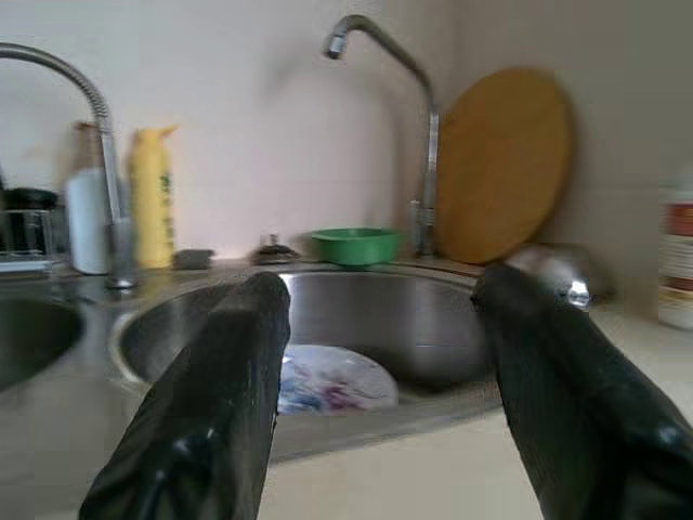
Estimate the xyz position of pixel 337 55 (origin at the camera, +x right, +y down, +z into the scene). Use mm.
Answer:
(-12, -254, 559)

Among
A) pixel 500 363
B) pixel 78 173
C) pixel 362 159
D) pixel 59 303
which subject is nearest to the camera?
pixel 500 363

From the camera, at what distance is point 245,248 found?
66.8 centimetres

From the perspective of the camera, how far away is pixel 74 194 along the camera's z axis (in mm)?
532

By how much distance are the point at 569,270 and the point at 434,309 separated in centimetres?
15.9

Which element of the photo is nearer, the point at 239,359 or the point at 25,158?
the point at 239,359

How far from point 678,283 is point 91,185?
2.037 ft

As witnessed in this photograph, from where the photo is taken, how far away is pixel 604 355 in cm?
6.4

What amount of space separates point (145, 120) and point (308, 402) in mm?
430

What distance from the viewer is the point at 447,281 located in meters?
0.555

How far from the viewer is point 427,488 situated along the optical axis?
0.534ft

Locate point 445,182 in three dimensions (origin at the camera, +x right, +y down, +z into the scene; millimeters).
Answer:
(164, -119, 727)

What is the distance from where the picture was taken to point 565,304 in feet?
0.250

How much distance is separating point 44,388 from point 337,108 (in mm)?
582

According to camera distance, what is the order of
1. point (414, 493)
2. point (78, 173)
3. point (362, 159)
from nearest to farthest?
point (414, 493) → point (78, 173) → point (362, 159)

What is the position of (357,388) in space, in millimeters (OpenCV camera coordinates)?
(14, 159, 521)

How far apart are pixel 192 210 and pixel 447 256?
39.5 cm

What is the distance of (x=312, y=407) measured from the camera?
49.7cm

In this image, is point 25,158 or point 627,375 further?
point 25,158

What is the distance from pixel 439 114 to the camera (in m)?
0.734

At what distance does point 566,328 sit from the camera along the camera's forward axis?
0.070 meters

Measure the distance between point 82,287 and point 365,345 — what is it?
348mm

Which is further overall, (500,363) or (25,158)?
(25,158)
